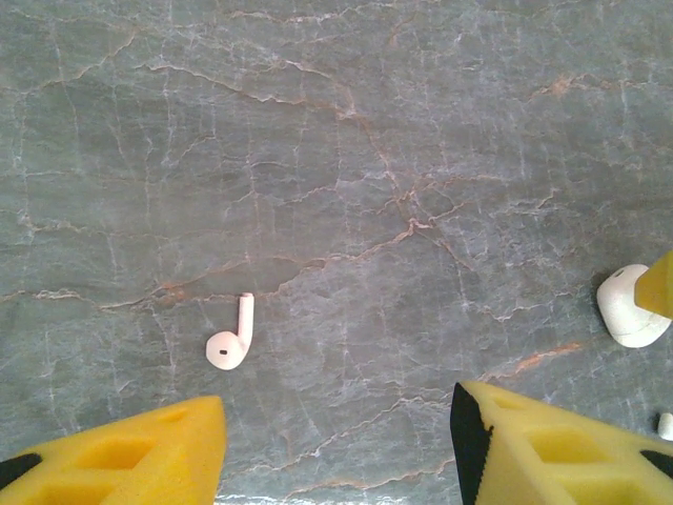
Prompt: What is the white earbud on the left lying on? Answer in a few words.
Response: a grey veined stone-look surface

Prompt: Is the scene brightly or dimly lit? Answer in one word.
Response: Brightly

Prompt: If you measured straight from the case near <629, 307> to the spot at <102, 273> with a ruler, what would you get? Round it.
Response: 28 cm.

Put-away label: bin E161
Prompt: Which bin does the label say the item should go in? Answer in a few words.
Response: bin E161

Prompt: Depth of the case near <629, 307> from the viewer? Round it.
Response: 24 cm.

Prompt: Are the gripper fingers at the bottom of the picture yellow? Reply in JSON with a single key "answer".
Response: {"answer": "yes"}

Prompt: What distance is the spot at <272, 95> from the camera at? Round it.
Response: 20 cm.

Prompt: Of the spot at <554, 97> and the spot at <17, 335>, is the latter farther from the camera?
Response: No.

